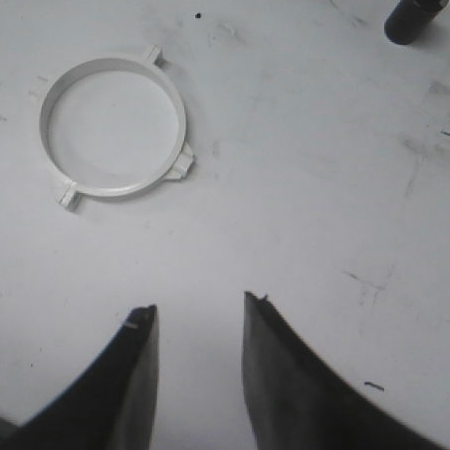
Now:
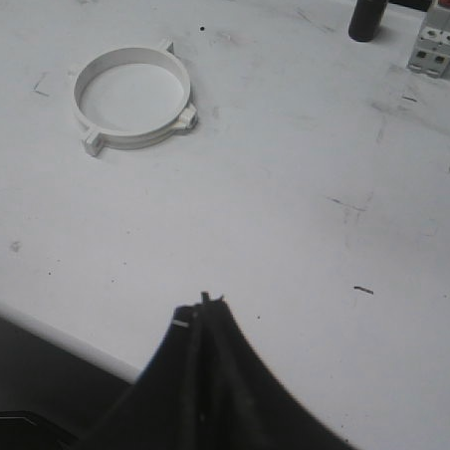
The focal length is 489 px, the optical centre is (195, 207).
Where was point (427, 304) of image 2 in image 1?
[439, 406]
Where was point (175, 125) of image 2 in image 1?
[168, 176]
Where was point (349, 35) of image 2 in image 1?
[385, 33]
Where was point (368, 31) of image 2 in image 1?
[411, 35]
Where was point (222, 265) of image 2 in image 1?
[222, 358]
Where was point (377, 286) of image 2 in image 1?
[389, 381]
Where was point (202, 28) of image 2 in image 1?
[198, 15]
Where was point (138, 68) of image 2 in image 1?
[119, 77]
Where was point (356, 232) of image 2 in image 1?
[372, 318]
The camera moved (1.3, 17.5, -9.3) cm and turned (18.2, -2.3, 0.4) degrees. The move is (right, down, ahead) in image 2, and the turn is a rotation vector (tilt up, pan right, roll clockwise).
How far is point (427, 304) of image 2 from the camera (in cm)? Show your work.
Match in image 1: (439, 406)
Lens distortion: small
With the camera's turn undone = (439, 406) rotated by (-18.2, 2.3, -0.4) degrees = (523, 629)
Shift in y = 629 - 304 = 325 px
Pixels from centre = 629 - 207 = 422 px
Depth = (focal length · move down - pixels from centre · move ahead) / shift = (489 · 17.5 - 422 · (-9.3)) / 325 = (8557.5 - (-3924.6)) / 325 = 12482.1 / 325 = 38.4 cm
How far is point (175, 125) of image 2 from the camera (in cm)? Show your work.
Match in image 1: (168, 176)
Lens distortion: small
With the camera's turn undone = (168, 176) rotated by (-18.2, 2.3, -0.4) degrees = (188, 334)
Shift in y = 334 - 125 = 209 px
Pixels from centre = 334 - 207 = 127 px
Depth = (focal length · move down - pixels from centre · move ahead) / shift = (489 · 17.5 - 127 · (-9.3)) / 209 = (8557.5 - (-1181.1)) / 209 = 9738.6 / 209 = 46.6 cm
